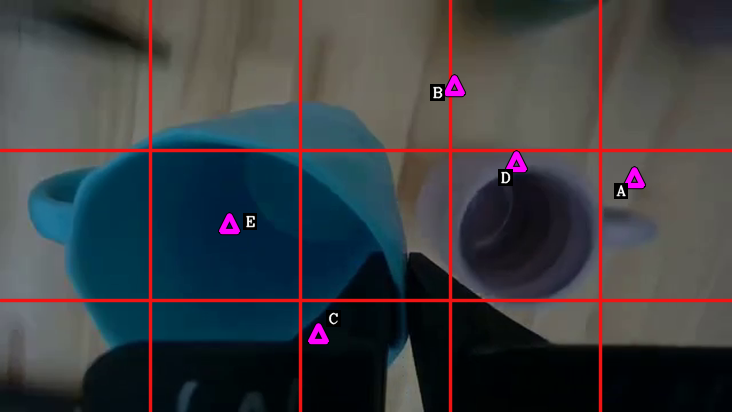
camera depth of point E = 156 mm
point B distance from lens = 275 mm
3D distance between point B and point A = 160 mm
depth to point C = 62 mm
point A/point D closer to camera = point D
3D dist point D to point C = 154 mm
